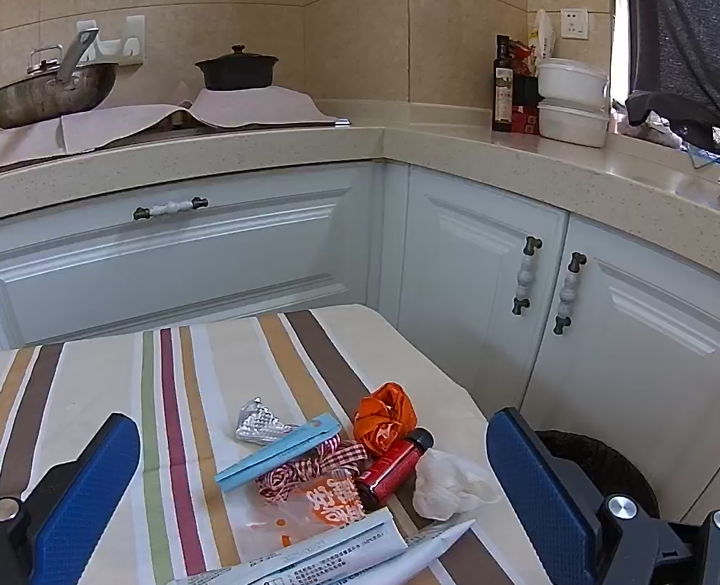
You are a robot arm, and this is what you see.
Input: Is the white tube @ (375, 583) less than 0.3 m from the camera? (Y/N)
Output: Y
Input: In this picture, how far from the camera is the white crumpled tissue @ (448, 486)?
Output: 22.9 cm
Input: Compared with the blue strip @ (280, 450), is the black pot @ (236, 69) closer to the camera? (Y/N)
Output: N
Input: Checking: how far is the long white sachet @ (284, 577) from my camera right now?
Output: 17.0 cm
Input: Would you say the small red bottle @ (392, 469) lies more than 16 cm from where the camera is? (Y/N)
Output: Y
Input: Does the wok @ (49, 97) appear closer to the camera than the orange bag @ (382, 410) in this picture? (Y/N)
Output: N
